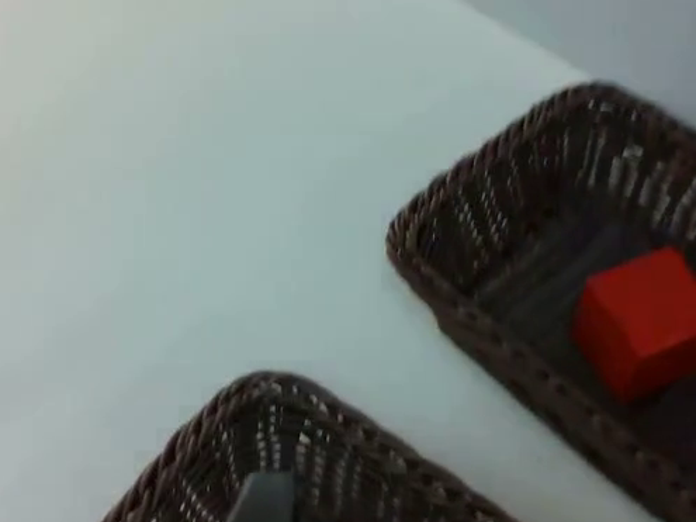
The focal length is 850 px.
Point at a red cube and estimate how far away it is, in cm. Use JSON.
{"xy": [650, 320], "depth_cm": 42.1}
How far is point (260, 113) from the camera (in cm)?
60.9
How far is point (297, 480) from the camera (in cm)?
43.2
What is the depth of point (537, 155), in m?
0.50
